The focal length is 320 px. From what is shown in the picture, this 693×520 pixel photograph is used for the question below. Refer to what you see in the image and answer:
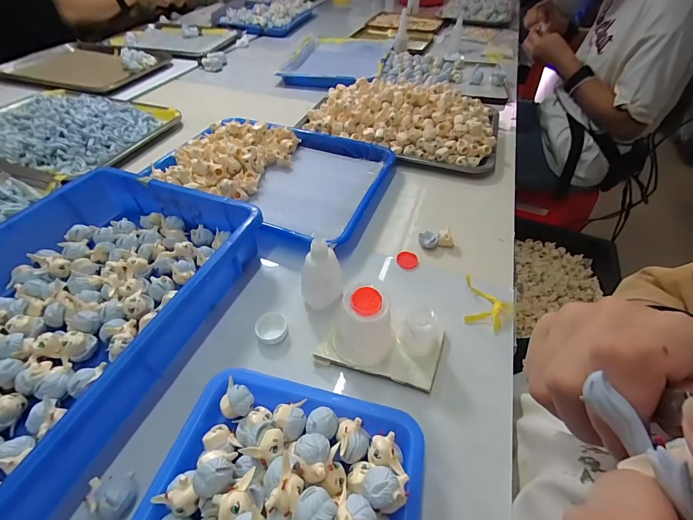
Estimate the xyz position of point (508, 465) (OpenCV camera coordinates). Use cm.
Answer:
(12.5, 15.8, 24.7)

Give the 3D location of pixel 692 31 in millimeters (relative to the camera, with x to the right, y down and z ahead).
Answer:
(663, -438, 615)

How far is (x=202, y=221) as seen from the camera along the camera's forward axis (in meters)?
0.397

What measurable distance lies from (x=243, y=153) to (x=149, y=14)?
3.377ft

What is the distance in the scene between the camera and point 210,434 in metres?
0.235

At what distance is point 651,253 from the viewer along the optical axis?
154.0cm

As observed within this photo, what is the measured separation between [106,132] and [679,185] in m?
2.196

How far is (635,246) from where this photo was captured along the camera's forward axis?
5.183 ft

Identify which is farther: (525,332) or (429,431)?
(525,332)

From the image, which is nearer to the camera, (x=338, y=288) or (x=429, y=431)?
(x=429, y=431)

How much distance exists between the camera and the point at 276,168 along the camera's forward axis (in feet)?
1.671

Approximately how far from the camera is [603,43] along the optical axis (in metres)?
0.750

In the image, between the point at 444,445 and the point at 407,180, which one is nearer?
the point at 444,445

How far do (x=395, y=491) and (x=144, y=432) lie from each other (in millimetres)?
201

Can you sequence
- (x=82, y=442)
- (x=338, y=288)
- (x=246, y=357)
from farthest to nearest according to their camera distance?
(x=338, y=288), (x=246, y=357), (x=82, y=442)

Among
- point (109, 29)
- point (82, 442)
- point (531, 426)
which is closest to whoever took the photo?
point (82, 442)

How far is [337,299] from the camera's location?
352 millimetres

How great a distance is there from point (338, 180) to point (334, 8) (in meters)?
1.226

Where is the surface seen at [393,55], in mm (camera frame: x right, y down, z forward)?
(123, -532, 837)

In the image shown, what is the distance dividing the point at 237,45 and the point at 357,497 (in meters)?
1.097

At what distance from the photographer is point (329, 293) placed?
34.6 centimetres

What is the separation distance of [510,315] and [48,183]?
633 millimetres

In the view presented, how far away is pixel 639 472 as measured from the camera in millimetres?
90
